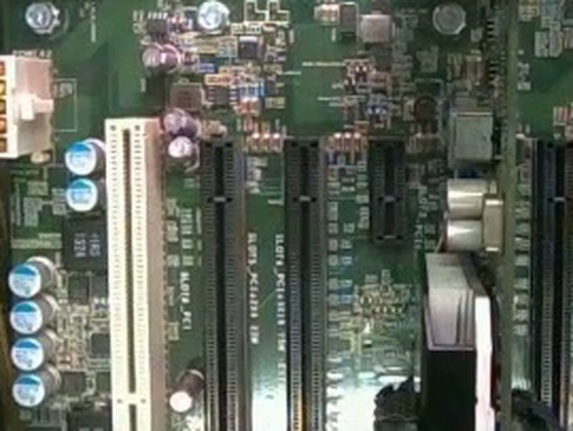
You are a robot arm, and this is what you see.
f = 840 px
3D distance between the surface at (43,234) and the surface at (315,128) (centimetres):
7.3
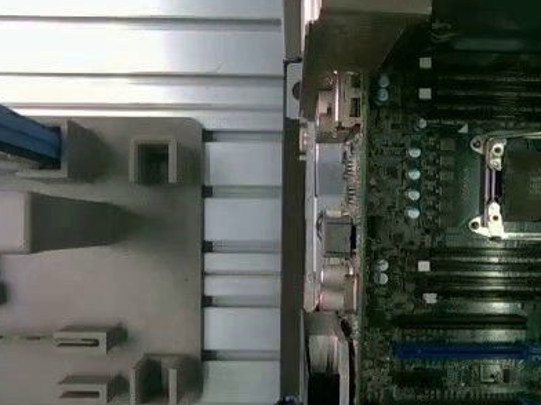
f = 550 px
3D distance between the surface at (242,223) and the surface at (297,203) (centimetres):
4.6
